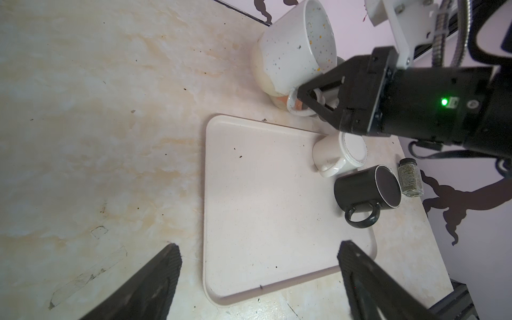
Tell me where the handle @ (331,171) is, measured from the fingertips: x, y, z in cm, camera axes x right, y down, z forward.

[14.2, -1.6, 25.5]

